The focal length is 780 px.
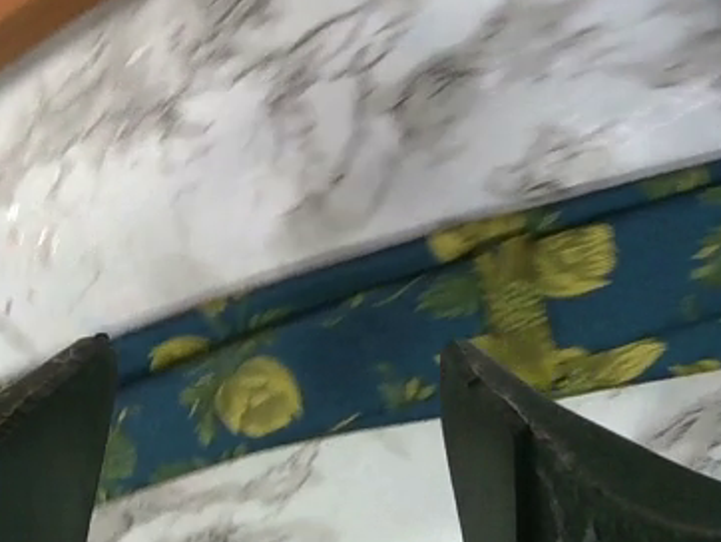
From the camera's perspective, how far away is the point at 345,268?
21.6cm

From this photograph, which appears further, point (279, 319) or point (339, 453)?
point (339, 453)

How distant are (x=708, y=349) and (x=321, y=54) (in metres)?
0.127

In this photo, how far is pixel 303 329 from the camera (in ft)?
0.708

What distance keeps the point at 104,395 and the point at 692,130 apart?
15.6 cm

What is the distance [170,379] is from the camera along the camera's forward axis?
0.733 feet

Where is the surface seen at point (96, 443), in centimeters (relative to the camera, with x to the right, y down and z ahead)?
(-4.7, 3.1, 13.7)

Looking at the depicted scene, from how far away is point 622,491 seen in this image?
0.258ft

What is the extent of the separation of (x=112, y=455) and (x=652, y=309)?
0.515 ft

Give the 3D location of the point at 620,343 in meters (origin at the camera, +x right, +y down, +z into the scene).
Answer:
(0.068, 0.019, 0.209)

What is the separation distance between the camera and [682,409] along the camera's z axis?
0.755 feet

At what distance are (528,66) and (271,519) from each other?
0.523 ft

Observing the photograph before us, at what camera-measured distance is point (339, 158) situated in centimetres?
21.1

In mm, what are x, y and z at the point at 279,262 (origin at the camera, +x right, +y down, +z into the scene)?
(-23, -3, 222)

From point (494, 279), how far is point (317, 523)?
104 millimetres

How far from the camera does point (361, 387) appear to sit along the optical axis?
219 millimetres

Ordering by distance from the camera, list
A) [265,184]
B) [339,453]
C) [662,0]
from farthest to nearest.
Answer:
[339,453], [265,184], [662,0]

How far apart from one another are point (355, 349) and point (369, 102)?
2.63 inches

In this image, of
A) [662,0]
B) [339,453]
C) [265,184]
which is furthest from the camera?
[339,453]

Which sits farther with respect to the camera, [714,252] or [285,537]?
[285,537]

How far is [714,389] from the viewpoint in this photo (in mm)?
227

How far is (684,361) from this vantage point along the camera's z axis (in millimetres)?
214
